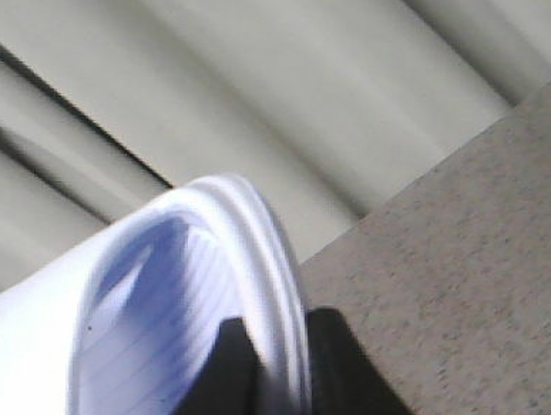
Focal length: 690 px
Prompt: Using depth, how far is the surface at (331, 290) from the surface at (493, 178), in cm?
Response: Somewhere around 16.1 cm.

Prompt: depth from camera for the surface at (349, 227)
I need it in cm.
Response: It's about 62.9 cm away.

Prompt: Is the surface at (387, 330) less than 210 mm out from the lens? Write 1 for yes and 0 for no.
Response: 0

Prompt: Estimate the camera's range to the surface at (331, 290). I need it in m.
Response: Looks like 0.581 m.

